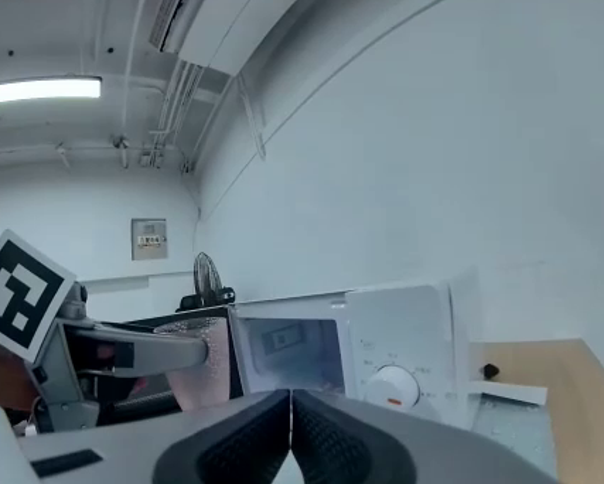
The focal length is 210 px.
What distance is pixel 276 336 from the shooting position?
0.501 metres

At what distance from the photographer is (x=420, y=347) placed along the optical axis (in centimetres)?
12.7

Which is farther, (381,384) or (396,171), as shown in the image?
(396,171)

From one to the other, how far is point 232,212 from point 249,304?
1682 mm

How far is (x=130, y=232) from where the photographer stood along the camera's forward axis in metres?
2.158

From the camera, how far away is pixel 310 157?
47.00 inches

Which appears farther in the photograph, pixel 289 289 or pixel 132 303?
pixel 132 303

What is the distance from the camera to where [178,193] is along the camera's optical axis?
2.630 metres

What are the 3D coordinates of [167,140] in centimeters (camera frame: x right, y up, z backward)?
(-158.7, 127.2, -227.9)

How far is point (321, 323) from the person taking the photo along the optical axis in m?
0.567

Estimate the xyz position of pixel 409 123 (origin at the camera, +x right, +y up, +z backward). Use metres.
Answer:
(0.422, 0.482, -0.778)

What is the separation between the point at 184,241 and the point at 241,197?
50.05 inches

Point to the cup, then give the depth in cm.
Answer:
[202,382], 16.2 cm

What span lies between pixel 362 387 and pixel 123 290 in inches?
110.58

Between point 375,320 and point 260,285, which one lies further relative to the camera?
point 260,285

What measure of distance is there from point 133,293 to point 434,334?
2.846 meters

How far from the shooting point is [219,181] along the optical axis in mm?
2172

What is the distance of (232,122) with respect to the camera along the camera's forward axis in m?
1.985
